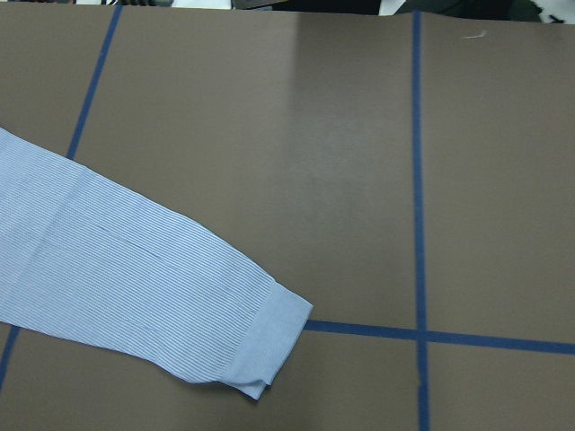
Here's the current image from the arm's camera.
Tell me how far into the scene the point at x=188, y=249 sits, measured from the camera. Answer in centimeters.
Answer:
43.5 cm
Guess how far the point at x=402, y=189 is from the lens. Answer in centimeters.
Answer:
45.0 cm
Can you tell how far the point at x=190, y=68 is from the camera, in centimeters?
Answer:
52.1 cm
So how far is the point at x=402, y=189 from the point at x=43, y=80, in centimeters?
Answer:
46.1 cm
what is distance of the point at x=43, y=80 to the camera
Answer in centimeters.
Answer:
52.4 cm
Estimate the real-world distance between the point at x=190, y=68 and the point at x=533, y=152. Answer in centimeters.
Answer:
41.6 cm
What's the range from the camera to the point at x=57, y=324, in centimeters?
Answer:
41.1 cm
